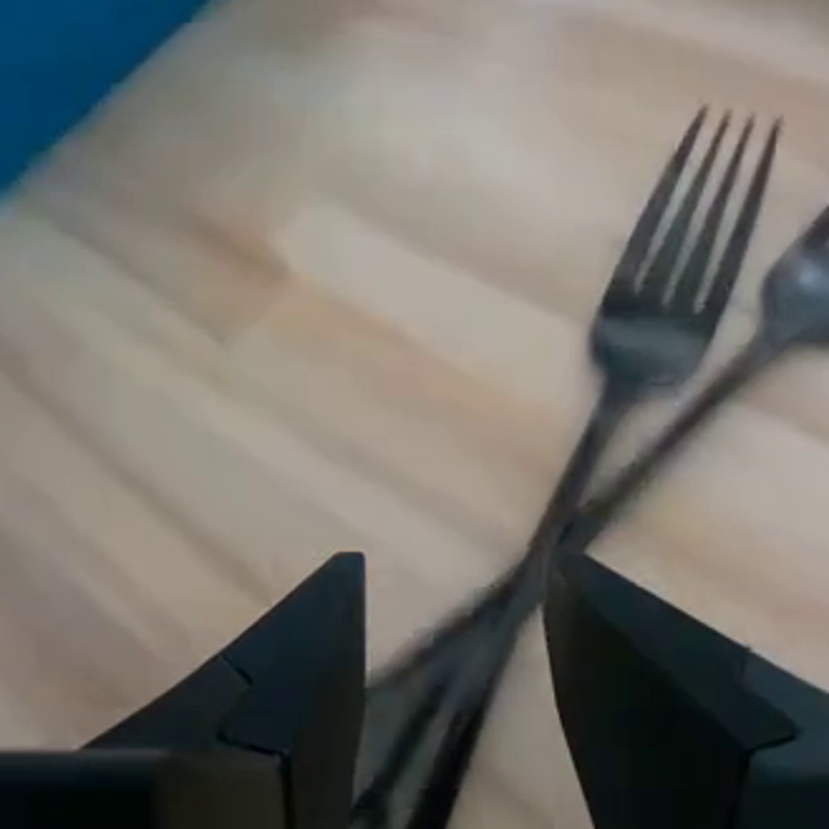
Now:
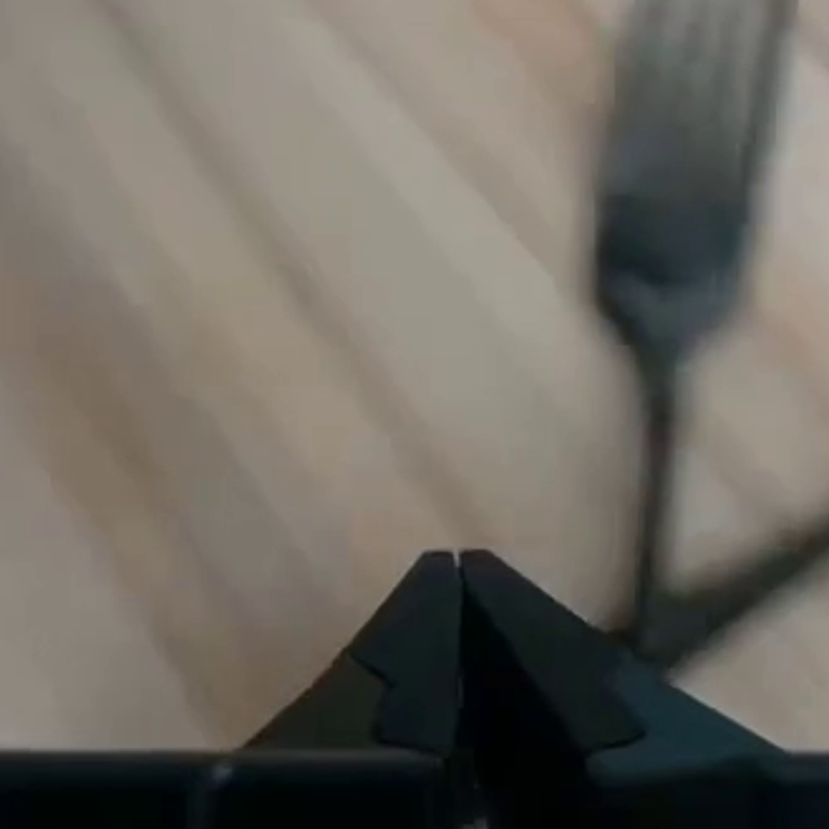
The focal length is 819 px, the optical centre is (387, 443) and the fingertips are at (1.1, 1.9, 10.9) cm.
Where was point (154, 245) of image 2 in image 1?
[120, 569]
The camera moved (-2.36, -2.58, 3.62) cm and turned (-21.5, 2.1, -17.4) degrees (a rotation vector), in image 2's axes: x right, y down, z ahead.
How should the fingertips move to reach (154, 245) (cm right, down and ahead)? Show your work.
Match in image 1: (120, 569)
Lens distortion: small
With the camera's turn undone = (120, 569) rotated by (21.5, -2.1, 17.4) degrees = (99, 166)
Parallax in y = 166 - 245 = -79 px
Pixels from centre = 166 - 443 = -277 px
Depth = (focal length · move down - pixels from centre · move ahead) / parallax = (819 · (-2.58) - (-277) · 3.62) / (-79) = (-2113.02 - (-1002.74)) / (-79) = -1110.28 / (-79) = 14.1 cm
Right of the camera = (x - centre x) · depth / focal length = (154 - 387) · 14.1 / 819 = -4.0 cm
Down from the camera = (y - centre y) · depth / focal length = (245 - 443) · 14.1 / 819 = -3.4 cm
Offset = (right, down, depth) - fingertips = (-4.0, -3.4, 14.1) - (1.1, 1.9, 10.9) = (-5.1, -5.3, 3.2) cm
Is that point where the fingertips would close? no
